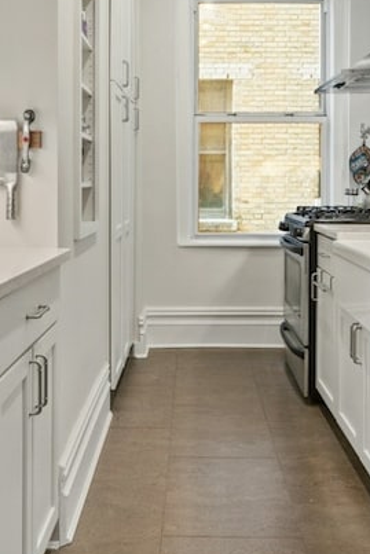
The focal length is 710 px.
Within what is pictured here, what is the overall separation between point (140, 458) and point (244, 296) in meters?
2.12

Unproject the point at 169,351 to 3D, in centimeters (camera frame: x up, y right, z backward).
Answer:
(-48, -10, -482)

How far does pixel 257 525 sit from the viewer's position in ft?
7.86

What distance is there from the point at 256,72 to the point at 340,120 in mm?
675

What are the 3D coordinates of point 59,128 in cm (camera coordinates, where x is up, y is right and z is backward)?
(47, -39, -218)

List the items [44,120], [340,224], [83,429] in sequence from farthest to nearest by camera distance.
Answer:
[340,224] > [83,429] > [44,120]

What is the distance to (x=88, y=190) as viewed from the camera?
2946 millimetres

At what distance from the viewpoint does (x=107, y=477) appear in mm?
2770

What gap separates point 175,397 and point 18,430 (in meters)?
2.15

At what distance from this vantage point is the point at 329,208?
12.8 ft

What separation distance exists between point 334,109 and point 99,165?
7.75 feet

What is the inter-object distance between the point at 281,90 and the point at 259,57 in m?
0.28

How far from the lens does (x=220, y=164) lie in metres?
4.93

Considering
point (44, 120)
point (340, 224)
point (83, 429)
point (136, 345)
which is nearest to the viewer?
point (44, 120)

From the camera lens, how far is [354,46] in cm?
470

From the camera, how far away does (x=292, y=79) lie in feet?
15.9

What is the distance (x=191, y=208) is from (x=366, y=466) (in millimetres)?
2652

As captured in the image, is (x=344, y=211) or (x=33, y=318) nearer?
(x=33, y=318)

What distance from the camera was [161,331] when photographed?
16.1 ft

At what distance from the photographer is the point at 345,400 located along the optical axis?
289cm

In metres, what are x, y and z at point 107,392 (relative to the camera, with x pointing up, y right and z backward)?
(-0.52, -0.35, -3.34)

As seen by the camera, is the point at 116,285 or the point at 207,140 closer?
the point at 116,285
